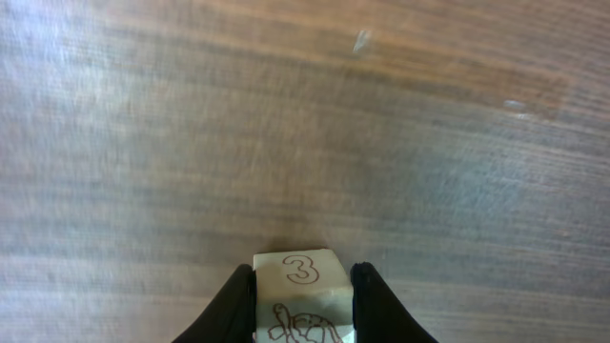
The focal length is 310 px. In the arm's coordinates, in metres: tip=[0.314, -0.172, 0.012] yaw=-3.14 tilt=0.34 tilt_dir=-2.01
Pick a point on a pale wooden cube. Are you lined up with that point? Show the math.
Pale wooden cube: pixel (303, 286)
Spot straight below the gripper: (302, 281)
Error right in the image ~ 0.000 m
Error up in the image ~ 0.000 m
Image right, in the arm's axes = (cos(yaw), sin(yaw)) = (cos(-3.14), sin(-3.14)) = (-1.000, -0.002)
Image up, in the arm's axes = (-sin(yaw), cos(yaw)) = (0.002, -1.000)
Move = error right * image right + error up * image up = 0.000 * (-1.000, -0.002) + 0.000 * (0.002, -1.000) = (0.000, 0.000) m
Goal = tip + move = (0.314, -0.172) + (0.000, 0.000) = (0.314, -0.172) m
Distance to move = sqrt(0.000**2 + 0.000**2) = 0.000 m
Lined up (within 0.02 m)? 0.000 < 0.02, so yes
